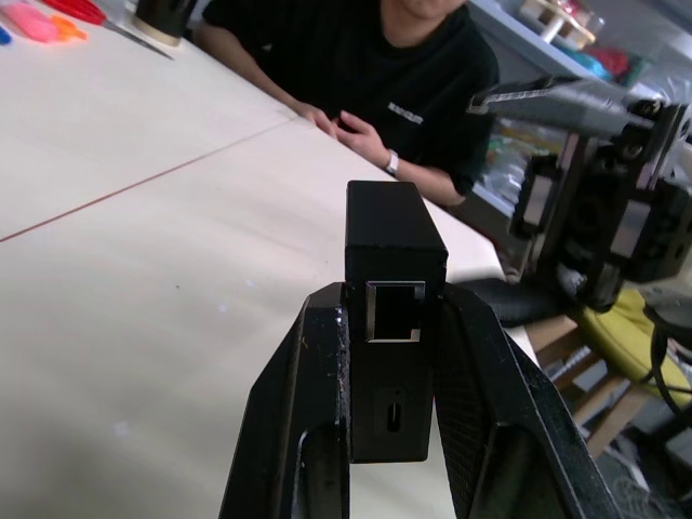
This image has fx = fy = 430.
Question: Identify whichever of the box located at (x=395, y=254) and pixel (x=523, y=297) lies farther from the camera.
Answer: pixel (x=523, y=297)

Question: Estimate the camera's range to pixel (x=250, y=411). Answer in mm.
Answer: 63

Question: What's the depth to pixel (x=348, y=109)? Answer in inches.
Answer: 33.1

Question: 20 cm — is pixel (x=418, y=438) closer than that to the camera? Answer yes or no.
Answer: Yes.

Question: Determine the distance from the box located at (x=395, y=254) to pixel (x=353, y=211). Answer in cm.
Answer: 2.2

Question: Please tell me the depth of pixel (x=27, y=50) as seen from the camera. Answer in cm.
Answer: 38.2

